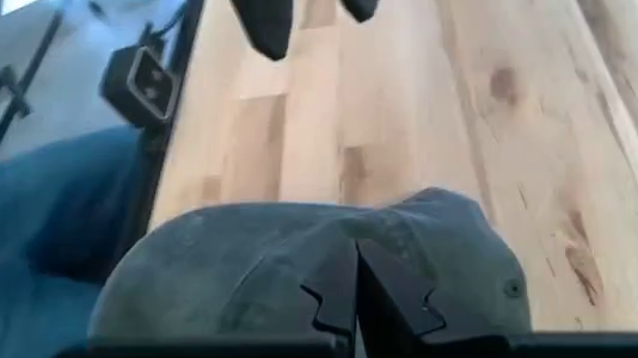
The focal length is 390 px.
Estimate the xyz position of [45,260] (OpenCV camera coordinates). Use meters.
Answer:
(-0.353, 0.106, 0.502)

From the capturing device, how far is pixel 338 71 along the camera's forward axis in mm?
303

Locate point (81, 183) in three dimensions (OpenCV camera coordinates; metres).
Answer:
(-0.322, 0.006, 0.531)

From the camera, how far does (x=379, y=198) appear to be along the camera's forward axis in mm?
242

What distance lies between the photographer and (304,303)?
6.7 centimetres

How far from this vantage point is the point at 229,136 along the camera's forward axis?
294 mm

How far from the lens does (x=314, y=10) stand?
1.138 feet

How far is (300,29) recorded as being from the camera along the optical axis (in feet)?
1.109

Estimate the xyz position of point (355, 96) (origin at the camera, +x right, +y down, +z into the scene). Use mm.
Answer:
(27, -61, 287)

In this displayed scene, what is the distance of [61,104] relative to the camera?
1728 mm

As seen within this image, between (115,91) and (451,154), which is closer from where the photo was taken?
(451,154)

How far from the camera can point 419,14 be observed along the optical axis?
315 mm

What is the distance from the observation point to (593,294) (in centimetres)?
19.0

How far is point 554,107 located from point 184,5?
34.4 cm

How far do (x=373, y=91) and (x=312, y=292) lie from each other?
0.234 m

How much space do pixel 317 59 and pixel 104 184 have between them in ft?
1.234

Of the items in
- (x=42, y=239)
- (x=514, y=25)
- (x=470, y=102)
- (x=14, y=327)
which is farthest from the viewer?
(x=42, y=239)

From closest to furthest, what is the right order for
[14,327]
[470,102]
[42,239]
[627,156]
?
[627,156]
[470,102]
[14,327]
[42,239]

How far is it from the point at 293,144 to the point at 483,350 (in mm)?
243

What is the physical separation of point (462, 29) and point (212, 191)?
223 millimetres

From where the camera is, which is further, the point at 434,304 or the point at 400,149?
the point at 400,149

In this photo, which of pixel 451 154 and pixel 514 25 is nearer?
pixel 451 154

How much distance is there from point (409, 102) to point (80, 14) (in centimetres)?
236.2
